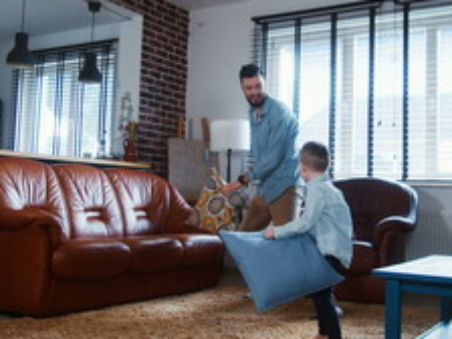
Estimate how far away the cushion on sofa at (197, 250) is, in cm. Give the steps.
Edge pixels: (183, 250), (224, 250)
Actual size ≈ 30.4 cm
Size in the image = 224 − 183 = 41 px
Focal length ≈ 610 px
Distance = focal length × actual size / size in the image = 610 × 30.4 / 41 = 452.3 cm
